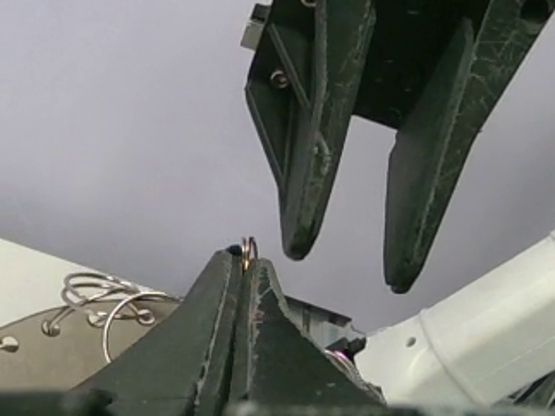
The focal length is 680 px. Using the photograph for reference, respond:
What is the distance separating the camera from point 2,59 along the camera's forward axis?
641 mm

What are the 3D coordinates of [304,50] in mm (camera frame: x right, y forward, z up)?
(8, 200, 47)

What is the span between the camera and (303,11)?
0.202m

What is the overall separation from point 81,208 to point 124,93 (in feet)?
0.441

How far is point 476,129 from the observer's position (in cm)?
17.2

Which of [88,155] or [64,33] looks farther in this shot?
[88,155]

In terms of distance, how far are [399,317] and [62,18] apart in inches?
18.01

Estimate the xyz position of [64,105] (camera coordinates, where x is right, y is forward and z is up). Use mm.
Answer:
(-209, 657, 100)

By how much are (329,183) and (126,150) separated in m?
0.534

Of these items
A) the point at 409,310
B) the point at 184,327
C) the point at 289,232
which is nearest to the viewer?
the point at 184,327

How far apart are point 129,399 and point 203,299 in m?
0.041

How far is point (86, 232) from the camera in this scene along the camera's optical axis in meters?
0.711

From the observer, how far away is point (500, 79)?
174 mm

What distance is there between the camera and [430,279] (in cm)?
71.3

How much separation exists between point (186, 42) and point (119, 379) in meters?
0.576

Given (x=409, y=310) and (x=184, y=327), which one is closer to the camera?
(x=184, y=327)

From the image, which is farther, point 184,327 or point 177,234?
point 177,234

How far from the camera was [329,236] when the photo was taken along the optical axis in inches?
27.55

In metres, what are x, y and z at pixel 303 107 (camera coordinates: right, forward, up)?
(0.007, 0.186, 0.028)

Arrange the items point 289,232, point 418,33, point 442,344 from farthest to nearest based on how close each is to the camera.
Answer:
point 442,344 > point 418,33 > point 289,232

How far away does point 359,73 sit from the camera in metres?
0.170

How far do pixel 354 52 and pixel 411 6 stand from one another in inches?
1.70

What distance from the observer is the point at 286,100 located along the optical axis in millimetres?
213
